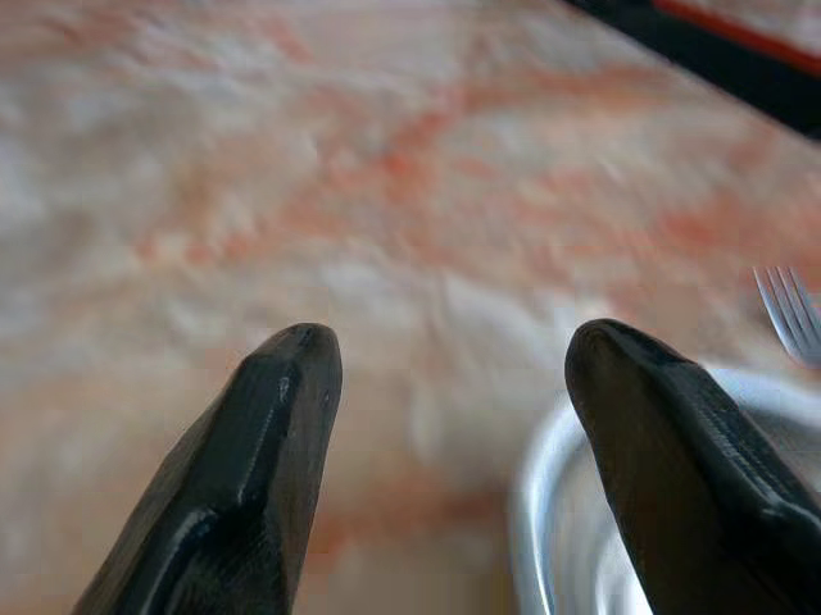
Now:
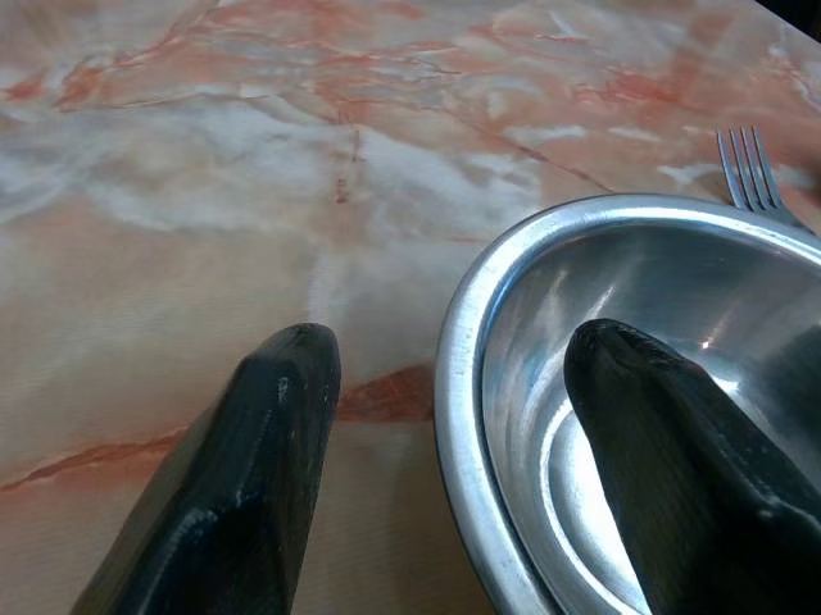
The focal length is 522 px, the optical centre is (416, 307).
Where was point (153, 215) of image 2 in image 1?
hidden
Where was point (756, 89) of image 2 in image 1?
[797, 226]
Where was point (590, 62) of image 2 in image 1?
[640, 206]
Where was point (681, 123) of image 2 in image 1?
[726, 263]
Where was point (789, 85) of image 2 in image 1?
out of view
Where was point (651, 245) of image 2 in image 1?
hidden
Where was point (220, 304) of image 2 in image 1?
[340, 430]
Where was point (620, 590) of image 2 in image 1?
out of view
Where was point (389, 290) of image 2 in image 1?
[474, 420]
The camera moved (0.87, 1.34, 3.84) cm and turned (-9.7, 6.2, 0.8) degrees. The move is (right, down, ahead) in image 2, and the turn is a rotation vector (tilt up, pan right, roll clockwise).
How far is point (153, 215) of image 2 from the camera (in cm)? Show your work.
Same point in image 1: hidden, so can't triangulate
Depth ≈ 16.2 cm
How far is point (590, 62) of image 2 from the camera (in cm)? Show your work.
Same point in image 1: (640, 206)
Lens distortion: small
With the camera's turn undone = (640, 206) rotated by (9.7, -6.2, -0.8) degrees = (583, 114)
Disparity in y = 114 - 62 = 52 px
Pixels from centre = 114 - 307 = -193 px
Depth = (focal length × move down - pixels from centre × move ahead) / disparity = (522 × 1.34 - (-193) × 3.84) / 52 = (699.48 - (-741.12)) / 52 = 1440.6 / 52 = 27.7 cm
